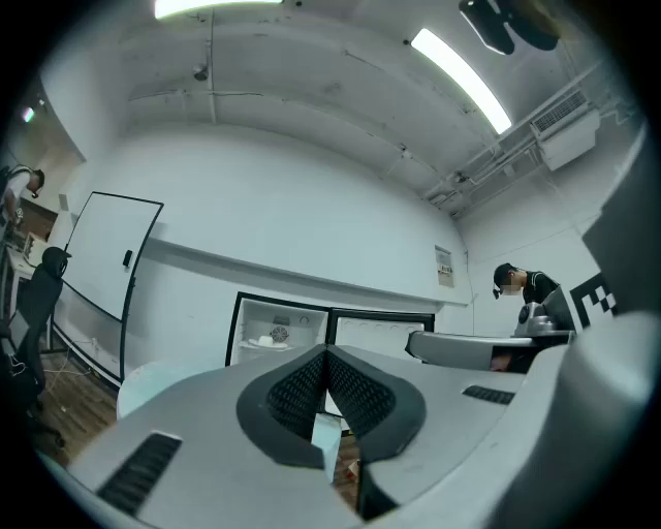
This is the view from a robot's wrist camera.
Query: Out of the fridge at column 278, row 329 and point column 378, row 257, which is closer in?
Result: It's the fridge at column 278, row 329.
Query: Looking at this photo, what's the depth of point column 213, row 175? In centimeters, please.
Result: Looks like 112.6 cm.
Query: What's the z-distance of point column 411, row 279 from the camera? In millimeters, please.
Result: It's roughly 1566 mm from the lens.
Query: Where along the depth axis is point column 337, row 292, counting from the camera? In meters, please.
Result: It's 1.351 m away.
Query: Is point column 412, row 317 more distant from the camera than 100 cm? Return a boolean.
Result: False
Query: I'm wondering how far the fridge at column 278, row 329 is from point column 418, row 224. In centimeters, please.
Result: That's roughly 203.1 cm.
